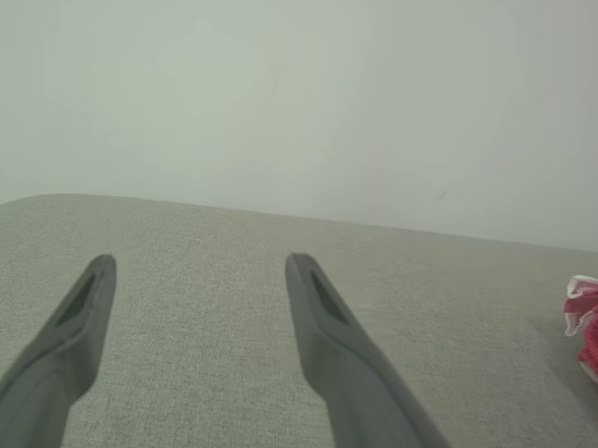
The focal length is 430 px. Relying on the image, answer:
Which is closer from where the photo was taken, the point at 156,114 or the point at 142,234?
the point at 142,234

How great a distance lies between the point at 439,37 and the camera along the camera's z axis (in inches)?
23.96

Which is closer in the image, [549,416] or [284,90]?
[549,416]

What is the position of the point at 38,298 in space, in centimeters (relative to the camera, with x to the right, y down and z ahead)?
(-19.4, 5.6, 28.5)

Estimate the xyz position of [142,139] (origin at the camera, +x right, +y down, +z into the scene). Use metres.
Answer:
(-0.230, -0.128, 0.612)

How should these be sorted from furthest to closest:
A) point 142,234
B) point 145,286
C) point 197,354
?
point 142,234 → point 145,286 → point 197,354

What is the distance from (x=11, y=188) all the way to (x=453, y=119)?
2.197ft

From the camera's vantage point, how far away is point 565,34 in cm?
62.4

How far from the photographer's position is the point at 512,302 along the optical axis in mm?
389

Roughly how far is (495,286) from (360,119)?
314 millimetres

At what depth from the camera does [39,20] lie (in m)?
0.539

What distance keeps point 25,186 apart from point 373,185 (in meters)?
0.543

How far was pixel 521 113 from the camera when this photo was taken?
65.6 centimetres

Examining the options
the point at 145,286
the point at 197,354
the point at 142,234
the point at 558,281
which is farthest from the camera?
the point at 558,281

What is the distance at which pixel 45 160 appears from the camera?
0.607 meters

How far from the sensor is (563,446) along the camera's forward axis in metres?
0.262

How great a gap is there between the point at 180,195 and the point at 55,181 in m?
0.204

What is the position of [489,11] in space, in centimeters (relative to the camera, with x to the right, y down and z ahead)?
(23.0, -26.2, 60.4)

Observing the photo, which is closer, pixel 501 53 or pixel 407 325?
pixel 407 325

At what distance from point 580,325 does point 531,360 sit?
39mm

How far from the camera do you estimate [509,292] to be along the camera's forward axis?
0.405 m

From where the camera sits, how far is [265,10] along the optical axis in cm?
57.1

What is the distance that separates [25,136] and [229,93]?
0.321 metres
